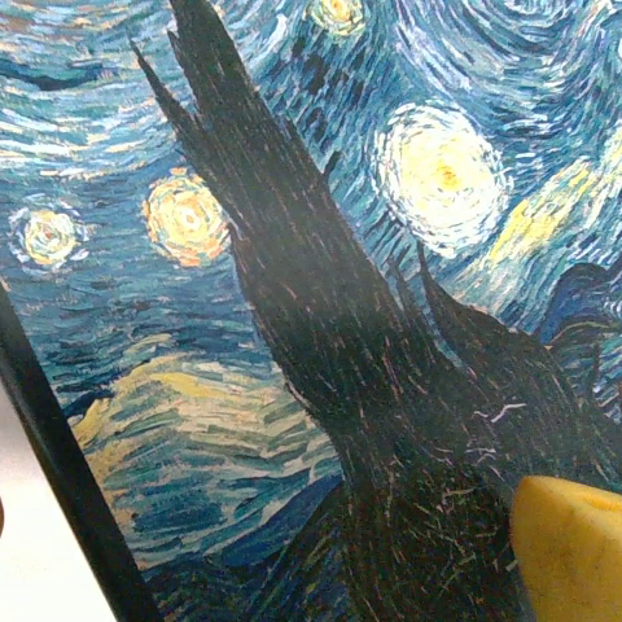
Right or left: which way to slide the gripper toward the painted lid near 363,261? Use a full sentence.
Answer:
To line up with the painted lid near 363,261, the gripper must shift right.
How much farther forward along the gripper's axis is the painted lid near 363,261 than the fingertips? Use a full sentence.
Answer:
The painted lid near 363,261 lies ahead of the gripper tips, along the gripper axis, by 3.5 cm.
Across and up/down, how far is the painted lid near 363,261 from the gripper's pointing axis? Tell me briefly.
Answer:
Move the gripper 2.3 cm right and 3.4 cm up.
